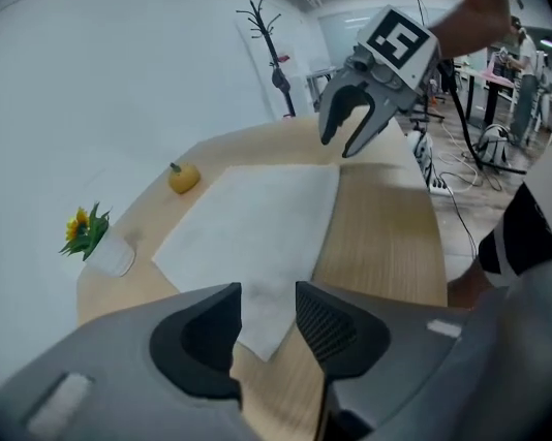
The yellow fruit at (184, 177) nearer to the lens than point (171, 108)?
yes
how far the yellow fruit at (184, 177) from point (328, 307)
approx 44.5 cm
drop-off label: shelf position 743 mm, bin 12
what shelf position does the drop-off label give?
743 mm
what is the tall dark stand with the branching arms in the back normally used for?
hanging coats and hats
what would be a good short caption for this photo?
two grippers over a cloth-covered table
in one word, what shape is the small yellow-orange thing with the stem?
round
